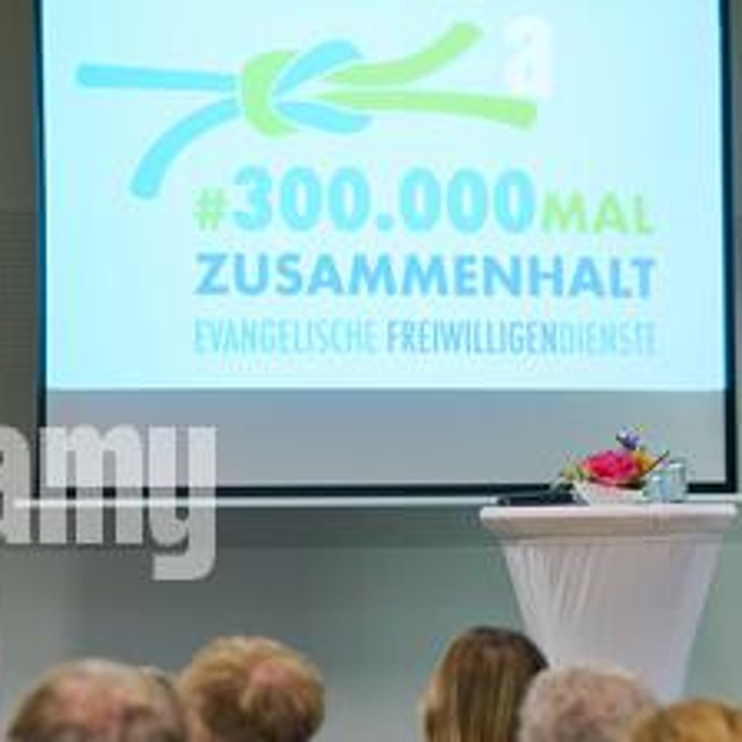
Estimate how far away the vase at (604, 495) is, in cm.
1077.4
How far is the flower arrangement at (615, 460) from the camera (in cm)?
1086.9
